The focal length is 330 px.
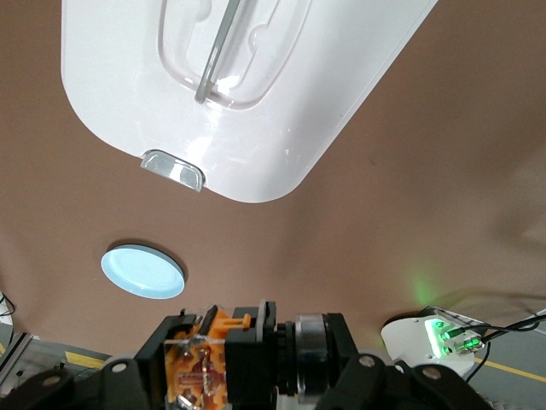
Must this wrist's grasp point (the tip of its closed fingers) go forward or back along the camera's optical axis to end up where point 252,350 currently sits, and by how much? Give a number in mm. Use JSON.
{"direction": "back", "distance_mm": 43}

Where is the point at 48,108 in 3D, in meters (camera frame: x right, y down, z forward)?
(-0.334, -0.144, 0.482)

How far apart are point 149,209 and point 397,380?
571mm

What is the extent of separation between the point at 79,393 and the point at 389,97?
0.421m

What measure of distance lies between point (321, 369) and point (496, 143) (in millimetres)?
449

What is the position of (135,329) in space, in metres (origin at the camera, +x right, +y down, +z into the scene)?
(-0.412, 0.362, 0.967)

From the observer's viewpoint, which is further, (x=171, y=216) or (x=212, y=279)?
(x=212, y=279)

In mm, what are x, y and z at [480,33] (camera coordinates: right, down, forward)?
(226, -189, 359)

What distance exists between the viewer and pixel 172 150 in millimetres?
321

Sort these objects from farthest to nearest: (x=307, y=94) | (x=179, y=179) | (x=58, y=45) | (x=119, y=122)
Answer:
(x=58, y=45) → (x=179, y=179) → (x=119, y=122) → (x=307, y=94)

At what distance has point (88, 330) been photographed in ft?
3.319

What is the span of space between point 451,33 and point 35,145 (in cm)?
61.8

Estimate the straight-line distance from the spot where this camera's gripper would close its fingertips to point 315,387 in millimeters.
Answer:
49

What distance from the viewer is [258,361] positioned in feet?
0.397

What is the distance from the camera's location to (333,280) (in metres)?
0.692

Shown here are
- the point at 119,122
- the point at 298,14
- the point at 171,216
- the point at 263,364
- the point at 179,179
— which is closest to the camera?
the point at 263,364

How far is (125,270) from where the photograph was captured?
2.457ft

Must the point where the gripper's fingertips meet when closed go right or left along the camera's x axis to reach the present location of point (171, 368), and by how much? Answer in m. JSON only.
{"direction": "left", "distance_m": 0.028}

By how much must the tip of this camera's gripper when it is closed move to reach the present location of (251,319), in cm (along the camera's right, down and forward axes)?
(0.1, -1.3, -2.8)

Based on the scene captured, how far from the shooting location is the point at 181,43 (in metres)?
0.257

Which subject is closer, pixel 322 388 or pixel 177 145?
pixel 322 388

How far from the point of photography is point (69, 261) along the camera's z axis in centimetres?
76.0

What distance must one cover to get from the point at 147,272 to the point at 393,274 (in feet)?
1.747

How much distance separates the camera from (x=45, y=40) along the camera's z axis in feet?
1.358

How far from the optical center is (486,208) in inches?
20.39

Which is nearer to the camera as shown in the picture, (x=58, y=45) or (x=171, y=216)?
(x=58, y=45)

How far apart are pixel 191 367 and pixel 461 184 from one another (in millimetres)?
491
